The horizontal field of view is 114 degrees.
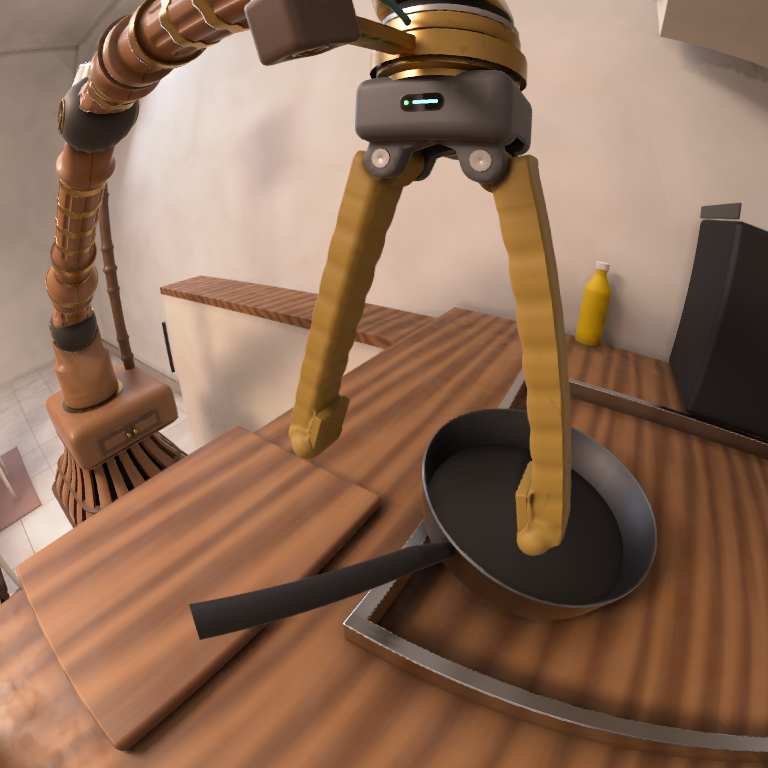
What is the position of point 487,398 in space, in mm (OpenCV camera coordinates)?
(172, 24, 630)

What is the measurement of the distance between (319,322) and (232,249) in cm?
158.6

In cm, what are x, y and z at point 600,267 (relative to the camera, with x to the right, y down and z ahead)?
(51.6, -27.7, 79.5)

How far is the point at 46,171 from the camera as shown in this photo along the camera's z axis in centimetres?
209.6

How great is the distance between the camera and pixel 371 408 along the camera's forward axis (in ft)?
1.94

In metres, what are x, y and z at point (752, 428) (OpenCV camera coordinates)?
(0.719, 0.087, 0.509)

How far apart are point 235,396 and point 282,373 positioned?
32.8cm

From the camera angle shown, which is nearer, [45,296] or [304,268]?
[304,268]

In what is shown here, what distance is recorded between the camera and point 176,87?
1.35m

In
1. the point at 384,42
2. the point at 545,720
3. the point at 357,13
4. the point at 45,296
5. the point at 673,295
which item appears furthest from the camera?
the point at 45,296

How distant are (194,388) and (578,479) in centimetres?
155.4

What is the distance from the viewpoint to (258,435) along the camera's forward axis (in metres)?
0.52

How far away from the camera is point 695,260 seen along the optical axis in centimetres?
66.7

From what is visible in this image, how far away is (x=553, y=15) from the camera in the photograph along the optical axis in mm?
610

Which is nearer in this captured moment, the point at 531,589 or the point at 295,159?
the point at 531,589

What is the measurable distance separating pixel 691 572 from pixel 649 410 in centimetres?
33.7

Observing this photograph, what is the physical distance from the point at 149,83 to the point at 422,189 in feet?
2.87

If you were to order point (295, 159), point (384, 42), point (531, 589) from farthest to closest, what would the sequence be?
point (295, 159) > point (531, 589) > point (384, 42)

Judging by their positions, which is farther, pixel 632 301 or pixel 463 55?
pixel 632 301

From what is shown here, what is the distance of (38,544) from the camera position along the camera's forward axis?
1.13m

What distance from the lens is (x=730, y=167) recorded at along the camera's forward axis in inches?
22.11

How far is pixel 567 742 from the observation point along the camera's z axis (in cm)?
17.5

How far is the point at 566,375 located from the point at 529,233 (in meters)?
0.07
